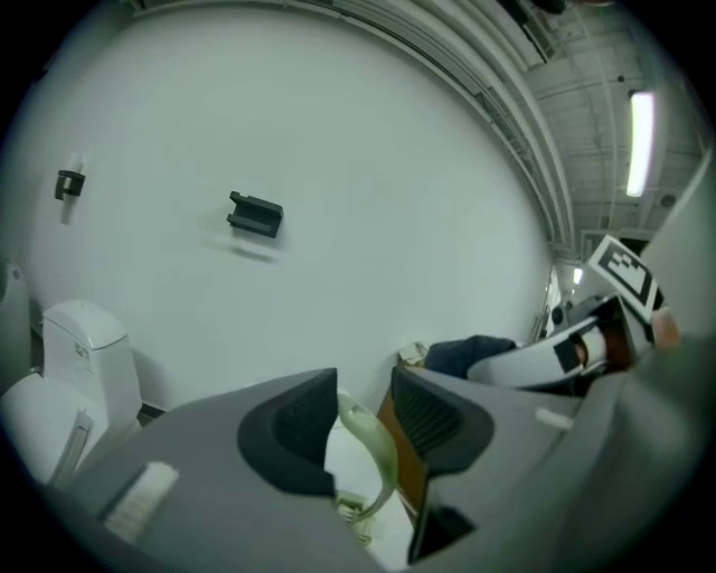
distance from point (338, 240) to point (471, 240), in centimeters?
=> Looks like 87 centimeters.
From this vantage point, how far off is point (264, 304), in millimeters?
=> Close to 579 millimeters.
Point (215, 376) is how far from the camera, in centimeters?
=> About 53 centimeters from the camera.
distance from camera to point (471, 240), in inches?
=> Approximately 38 inches.
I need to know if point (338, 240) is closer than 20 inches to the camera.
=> no
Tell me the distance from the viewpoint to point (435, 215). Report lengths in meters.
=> Point (435, 215) sits about 0.80 meters away.
